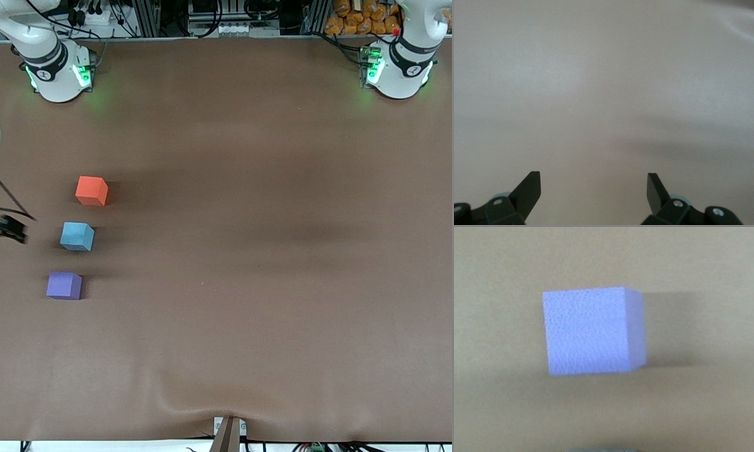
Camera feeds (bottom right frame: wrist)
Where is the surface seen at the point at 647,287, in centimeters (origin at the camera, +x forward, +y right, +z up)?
(35.7, 3.6, 4.3)

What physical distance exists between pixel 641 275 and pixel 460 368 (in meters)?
0.180

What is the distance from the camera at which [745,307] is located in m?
0.334

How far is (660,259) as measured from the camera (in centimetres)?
35.3

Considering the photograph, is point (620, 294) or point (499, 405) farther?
point (499, 405)

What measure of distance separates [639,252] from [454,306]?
0.555 ft

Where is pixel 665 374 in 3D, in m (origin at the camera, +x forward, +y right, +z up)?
(0.357, 0.051, -0.029)

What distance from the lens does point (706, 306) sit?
1.128 ft

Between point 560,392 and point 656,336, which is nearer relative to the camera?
point 656,336

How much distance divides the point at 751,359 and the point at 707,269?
80 mm

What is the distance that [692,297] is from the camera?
13.65 inches

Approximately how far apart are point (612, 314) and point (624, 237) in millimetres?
83

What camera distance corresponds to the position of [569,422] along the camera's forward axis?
0.384 metres

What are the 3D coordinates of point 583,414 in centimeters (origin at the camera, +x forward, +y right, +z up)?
(37.9, -1.7, -6.4)

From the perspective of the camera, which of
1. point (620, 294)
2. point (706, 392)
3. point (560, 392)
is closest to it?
point (620, 294)

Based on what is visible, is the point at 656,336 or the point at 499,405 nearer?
the point at 656,336

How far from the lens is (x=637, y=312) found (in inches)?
13.46

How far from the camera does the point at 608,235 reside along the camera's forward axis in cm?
36.5

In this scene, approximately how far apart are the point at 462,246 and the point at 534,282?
71 mm

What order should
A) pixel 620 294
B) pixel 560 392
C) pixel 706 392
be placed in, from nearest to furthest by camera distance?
1. pixel 620 294
2. pixel 706 392
3. pixel 560 392

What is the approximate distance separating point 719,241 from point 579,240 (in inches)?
4.52

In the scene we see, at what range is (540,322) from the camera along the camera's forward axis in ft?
1.267

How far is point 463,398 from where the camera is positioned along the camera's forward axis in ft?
1.350
